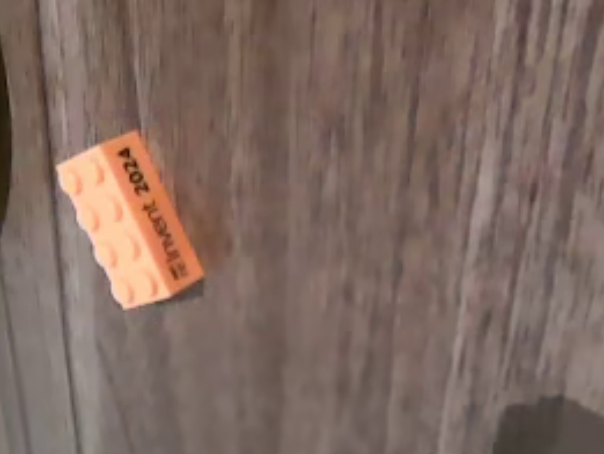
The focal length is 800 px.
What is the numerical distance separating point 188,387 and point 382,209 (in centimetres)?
8.1

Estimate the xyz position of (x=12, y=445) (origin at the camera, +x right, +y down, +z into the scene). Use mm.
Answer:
(-94, 71, 265)

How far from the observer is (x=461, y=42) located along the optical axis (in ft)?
0.378

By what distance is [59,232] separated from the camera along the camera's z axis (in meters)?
0.204

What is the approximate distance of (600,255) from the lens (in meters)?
0.114

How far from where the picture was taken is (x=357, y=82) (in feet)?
0.425

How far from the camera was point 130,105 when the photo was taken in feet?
0.551

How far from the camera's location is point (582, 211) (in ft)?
0.370

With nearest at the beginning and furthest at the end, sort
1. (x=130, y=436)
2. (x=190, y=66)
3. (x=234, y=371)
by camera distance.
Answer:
(x=190, y=66) < (x=234, y=371) < (x=130, y=436)

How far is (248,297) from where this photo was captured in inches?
6.53

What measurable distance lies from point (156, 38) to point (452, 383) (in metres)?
0.086

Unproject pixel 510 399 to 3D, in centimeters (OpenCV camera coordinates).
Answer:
(3.4, 2.8, 13.3)

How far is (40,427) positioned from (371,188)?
16.0 centimetres

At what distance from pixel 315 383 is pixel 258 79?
6.2cm

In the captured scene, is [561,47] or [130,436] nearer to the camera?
[561,47]

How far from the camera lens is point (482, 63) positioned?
114 millimetres

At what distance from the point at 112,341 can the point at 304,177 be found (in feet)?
0.287

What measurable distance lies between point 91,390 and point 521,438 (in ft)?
0.423

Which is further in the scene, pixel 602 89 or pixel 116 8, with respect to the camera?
pixel 116 8

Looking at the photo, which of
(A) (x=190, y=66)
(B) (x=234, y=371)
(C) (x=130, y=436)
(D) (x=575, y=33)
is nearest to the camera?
(D) (x=575, y=33)

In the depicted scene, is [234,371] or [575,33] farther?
[234,371]

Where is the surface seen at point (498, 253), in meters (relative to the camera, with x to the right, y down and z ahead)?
(0.030, 0.004, 0.124)

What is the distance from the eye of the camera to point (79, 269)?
204 millimetres
